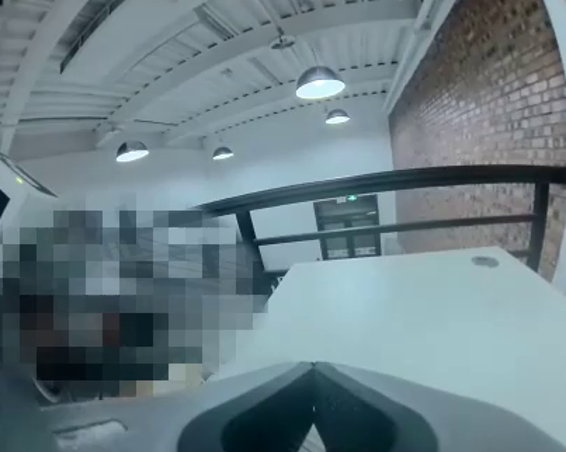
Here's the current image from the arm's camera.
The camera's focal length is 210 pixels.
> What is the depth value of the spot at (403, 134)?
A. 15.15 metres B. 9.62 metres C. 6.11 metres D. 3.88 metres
D
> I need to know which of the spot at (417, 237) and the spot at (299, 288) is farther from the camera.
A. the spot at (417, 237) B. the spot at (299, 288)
A
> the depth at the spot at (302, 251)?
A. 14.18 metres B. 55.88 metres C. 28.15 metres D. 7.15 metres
D
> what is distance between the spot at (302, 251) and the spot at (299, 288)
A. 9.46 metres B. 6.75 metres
B
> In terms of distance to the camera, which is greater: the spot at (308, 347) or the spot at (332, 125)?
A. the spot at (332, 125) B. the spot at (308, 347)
A
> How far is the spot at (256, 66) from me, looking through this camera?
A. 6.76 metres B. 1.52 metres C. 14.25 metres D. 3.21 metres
D
